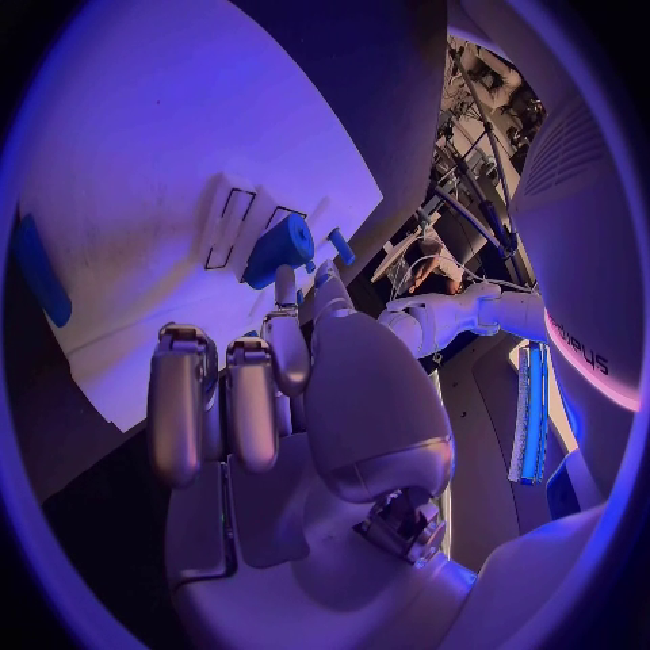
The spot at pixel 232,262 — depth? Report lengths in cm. about 12.9 cm
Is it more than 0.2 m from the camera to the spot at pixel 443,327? yes
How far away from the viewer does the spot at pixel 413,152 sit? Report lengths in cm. about 22.1 cm
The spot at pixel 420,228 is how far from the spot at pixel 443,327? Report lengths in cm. about 126.1 cm
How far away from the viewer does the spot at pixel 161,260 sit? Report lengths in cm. about 8.7 cm
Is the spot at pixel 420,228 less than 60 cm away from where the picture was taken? no
